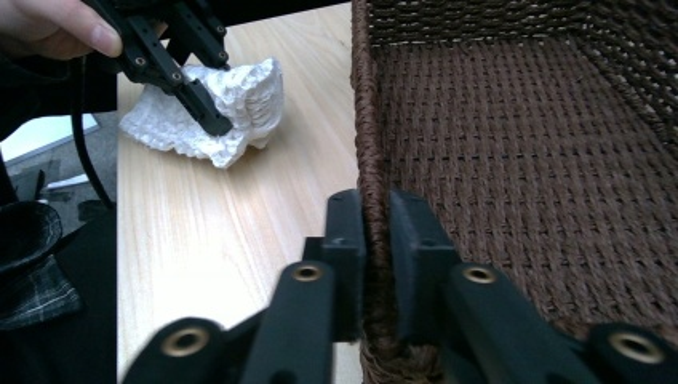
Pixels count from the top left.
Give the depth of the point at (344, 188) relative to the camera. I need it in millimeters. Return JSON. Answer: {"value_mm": 266}
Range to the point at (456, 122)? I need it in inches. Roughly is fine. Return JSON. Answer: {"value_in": 11}
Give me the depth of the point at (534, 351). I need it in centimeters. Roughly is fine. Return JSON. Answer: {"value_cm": 5}
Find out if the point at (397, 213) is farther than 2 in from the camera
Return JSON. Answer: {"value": true}
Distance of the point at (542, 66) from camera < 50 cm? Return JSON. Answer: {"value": true}
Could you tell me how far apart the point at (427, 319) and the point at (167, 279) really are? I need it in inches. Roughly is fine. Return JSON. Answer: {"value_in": 8}
